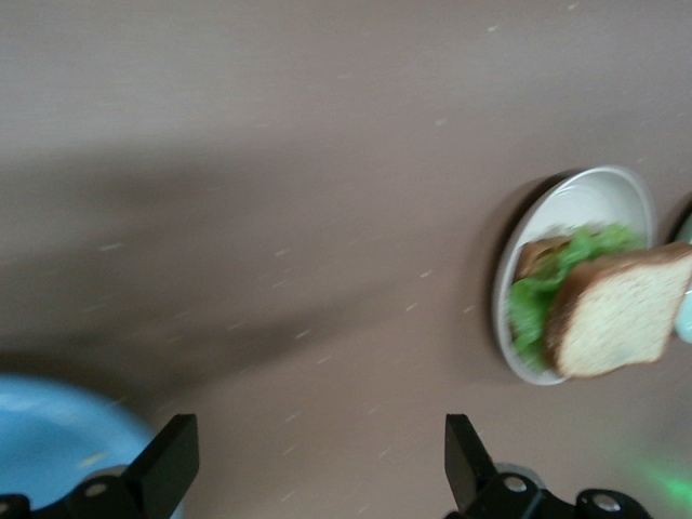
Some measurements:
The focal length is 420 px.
The sideways and vertical offset from the gripper's axis to the plate seen at 603,195 is 24.0cm to the right and 10.6cm up.
Looking down the gripper's axis, the fingertips are behind the plate seen at 603,195 by 22.3cm.
The tan bread slice seen at 616,305 sits 27.3cm from the gripper's fingertips.
